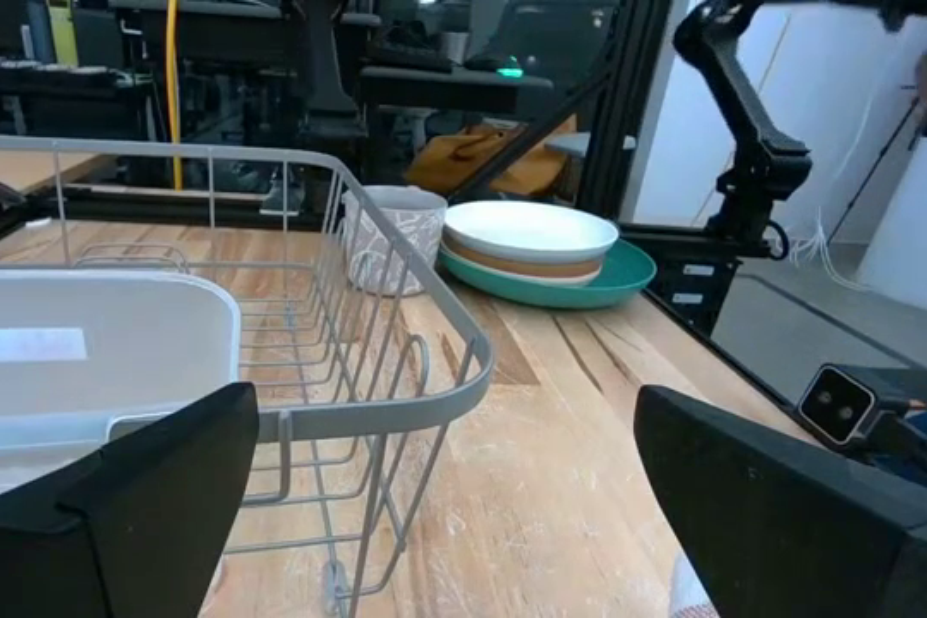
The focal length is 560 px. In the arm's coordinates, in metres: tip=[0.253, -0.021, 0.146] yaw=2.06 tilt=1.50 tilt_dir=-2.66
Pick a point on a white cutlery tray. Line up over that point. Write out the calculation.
White cutlery tray: at (2, 371)
Going straight down, the gripper lands: below the image
Offset right in the image ≈ -0.120 m
Offset up in the image ≈ 0.047 m
Image right, in the arm's axes = (cos(yaw), sin(yaw)) = (cos(2.06), sin(2.06)) = (-0.470, 0.883)
Image up, in the arm's axes = (-sin(yaw), cos(yaw)) = (-0.883, -0.470)
Move = offset right × image right + offset up × image up = -0.120 × (-0.470, 0.883) + 0.047 × (-0.883, -0.470) = (0.015, -0.128) m
Target = tip + move = (0.253, -0.021) + (0.015, -0.128) = (0.268, -0.149) m
Length of the move = √(0.015² + (-0.128)²) = 0.129 m
Lined up before the move (within 0.02 m)? 0.129 ≥ 0.02, so no
